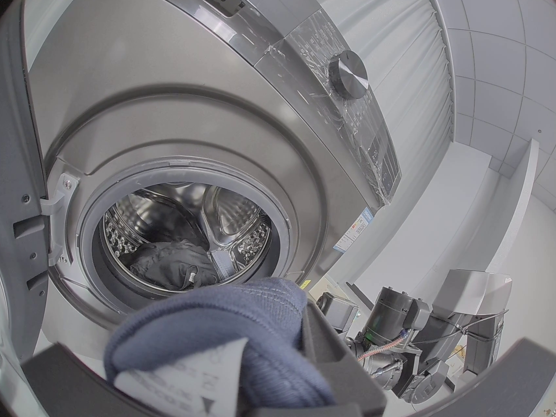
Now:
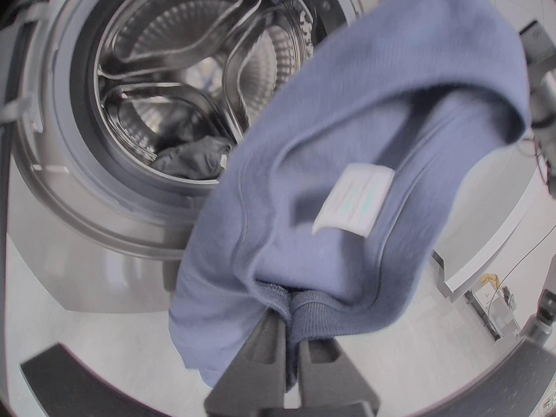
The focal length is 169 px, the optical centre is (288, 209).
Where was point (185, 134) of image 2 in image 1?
[168, 222]
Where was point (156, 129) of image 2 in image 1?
[145, 218]
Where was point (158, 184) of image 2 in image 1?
[143, 290]
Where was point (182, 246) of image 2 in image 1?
hidden
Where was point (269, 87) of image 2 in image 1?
[241, 201]
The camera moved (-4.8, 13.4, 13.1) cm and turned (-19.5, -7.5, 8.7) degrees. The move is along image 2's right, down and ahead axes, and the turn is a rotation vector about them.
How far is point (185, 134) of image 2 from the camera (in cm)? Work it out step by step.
Match in image 1: (168, 222)
Lens distortion: too large to triangulate
Depth by eye ≈ 39.8 cm
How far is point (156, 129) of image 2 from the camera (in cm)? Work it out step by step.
Match in image 1: (145, 218)
Lens distortion: too large to triangulate
Depth by eye ≈ 33.7 cm
